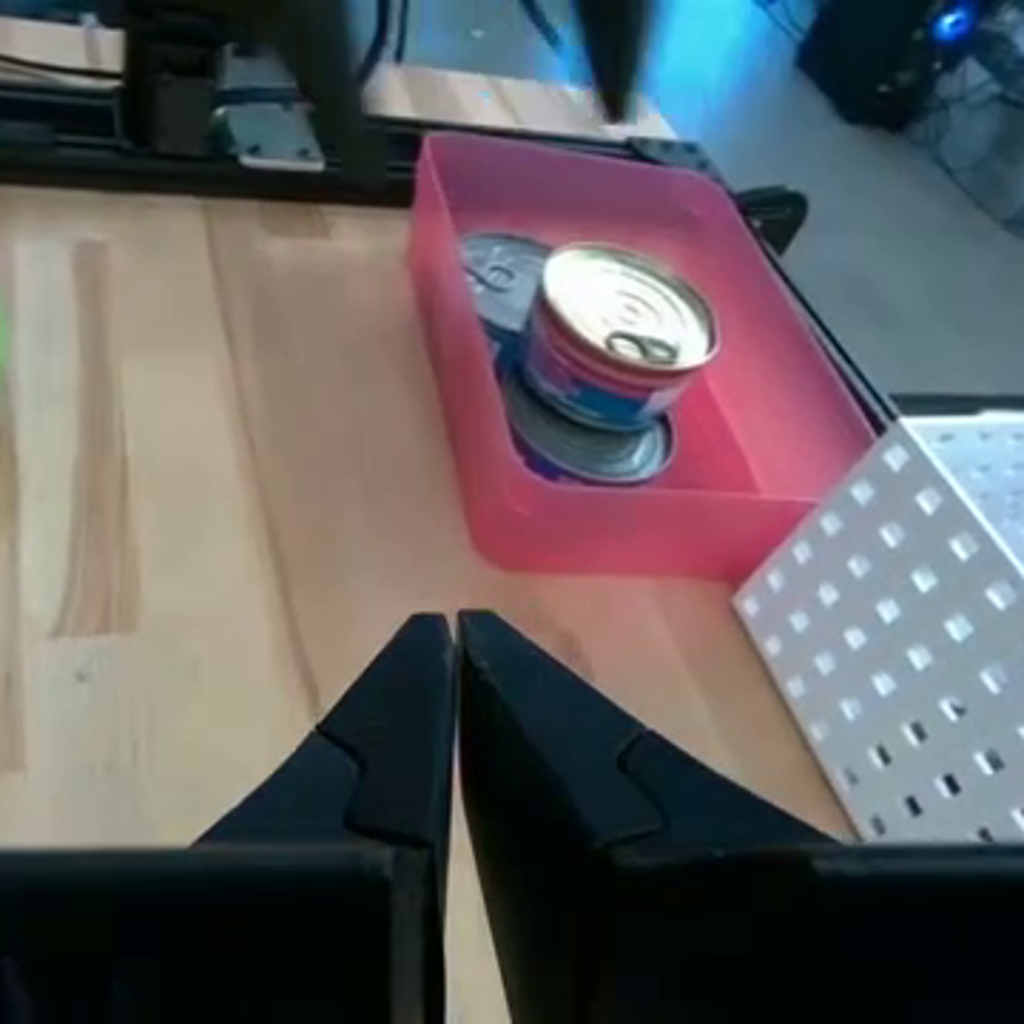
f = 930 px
Prompt: Would shoving the white basket @ (1022, 607) rightward bring it closer to the middle of the picture?
Response: No

Prompt: Which side of the photo is the pink tray @ (769, 425) not on, left or right?
Response: Left

